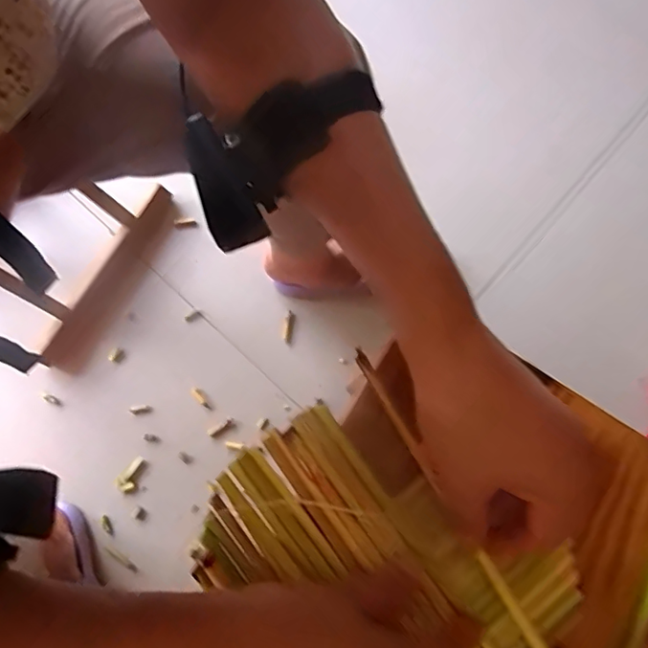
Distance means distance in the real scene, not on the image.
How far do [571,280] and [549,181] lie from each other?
28.0cm

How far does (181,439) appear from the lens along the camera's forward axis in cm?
73.7

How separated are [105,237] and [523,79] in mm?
1006

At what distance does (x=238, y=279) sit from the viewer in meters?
0.767

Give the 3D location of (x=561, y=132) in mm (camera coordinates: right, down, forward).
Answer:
(555, -450, 1269)

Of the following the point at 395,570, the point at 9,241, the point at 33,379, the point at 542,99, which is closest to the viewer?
the point at 395,570

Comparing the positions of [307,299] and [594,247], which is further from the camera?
[594,247]

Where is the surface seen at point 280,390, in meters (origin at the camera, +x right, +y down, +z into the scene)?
(-0.061, 0.091, 0.747)

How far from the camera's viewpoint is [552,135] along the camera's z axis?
1286 millimetres

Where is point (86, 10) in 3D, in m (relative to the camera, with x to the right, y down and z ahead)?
(-0.154, -0.203, 0.335)

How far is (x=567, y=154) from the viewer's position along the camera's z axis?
126.2 cm

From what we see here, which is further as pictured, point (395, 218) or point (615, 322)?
point (615, 322)

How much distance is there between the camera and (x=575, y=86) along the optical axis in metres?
1.194

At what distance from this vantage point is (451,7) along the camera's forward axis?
126.1 cm

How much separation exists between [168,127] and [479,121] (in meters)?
1.140

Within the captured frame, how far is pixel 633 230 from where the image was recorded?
110.1 centimetres

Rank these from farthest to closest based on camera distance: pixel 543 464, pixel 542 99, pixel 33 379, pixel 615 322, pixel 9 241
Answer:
pixel 542 99
pixel 615 322
pixel 33 379
pixel 9 241
pixel 543 464

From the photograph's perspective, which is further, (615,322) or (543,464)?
(615,322)

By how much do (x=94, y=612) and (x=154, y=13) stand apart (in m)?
0.289

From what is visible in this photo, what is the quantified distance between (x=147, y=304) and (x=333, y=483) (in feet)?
1.786

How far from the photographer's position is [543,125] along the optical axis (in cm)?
128.7

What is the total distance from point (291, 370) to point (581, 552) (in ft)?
1.573

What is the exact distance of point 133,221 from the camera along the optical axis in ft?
2.543
